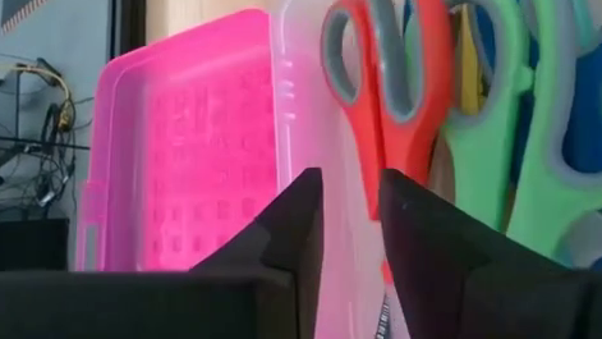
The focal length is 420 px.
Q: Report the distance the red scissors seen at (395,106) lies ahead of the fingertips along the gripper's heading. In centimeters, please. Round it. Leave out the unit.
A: 3
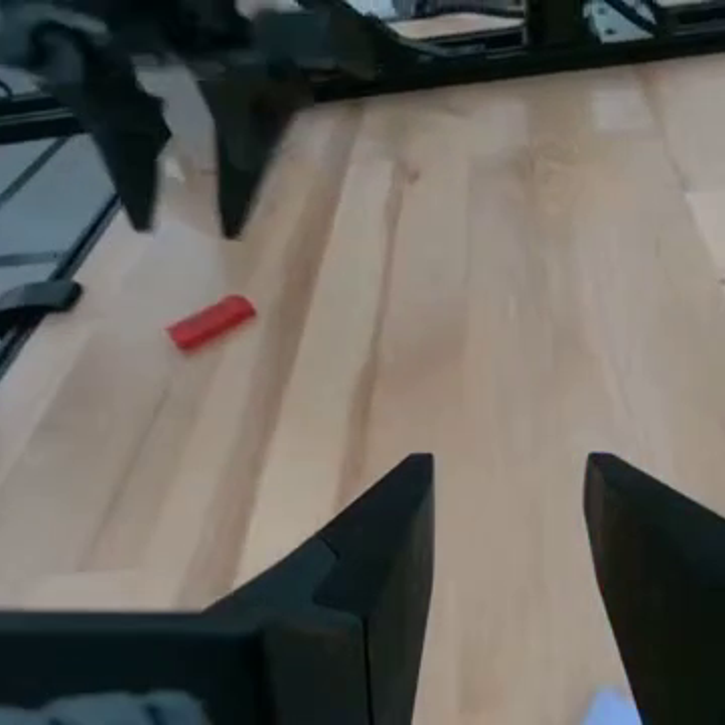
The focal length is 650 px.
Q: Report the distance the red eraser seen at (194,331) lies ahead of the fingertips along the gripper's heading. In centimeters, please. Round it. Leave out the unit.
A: 27
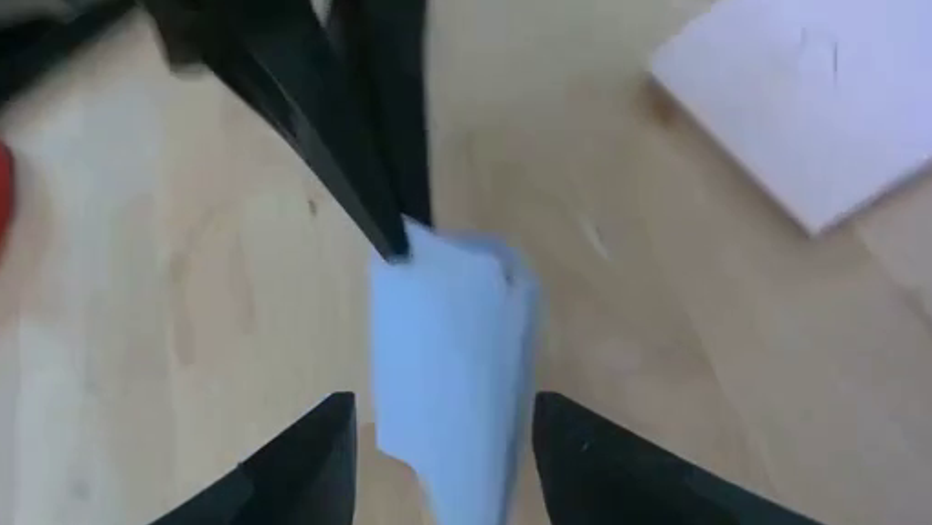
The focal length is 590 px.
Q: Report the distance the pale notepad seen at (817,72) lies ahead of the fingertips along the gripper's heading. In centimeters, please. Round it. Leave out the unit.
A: 8
